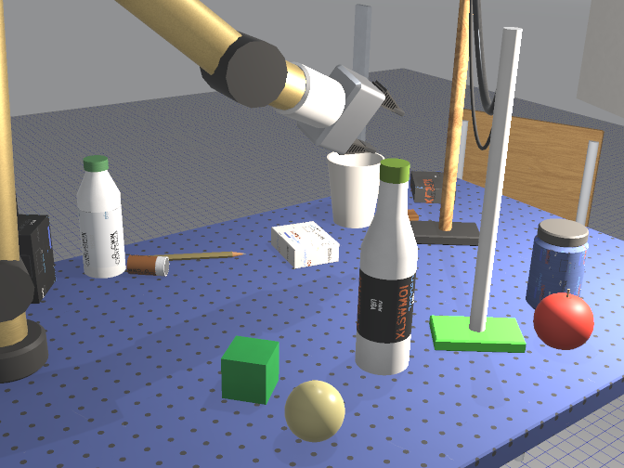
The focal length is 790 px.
What depth would a depth sensor at the camera report for the point at <73, 284>, in cm? Leave out the unit.
103.4
What depth would a depth sensor at the camera report for the point at <248, 284>, in cm? Leave out the unit.
104.4
What depth would a depth sensor at the camera report for the box seen at <427, 187>, in cm? Leave out the unit.
133.7
What depth would a depth sensor at the camera report for the point at <324, 219>, in cm? Leave out the unit.
126.2
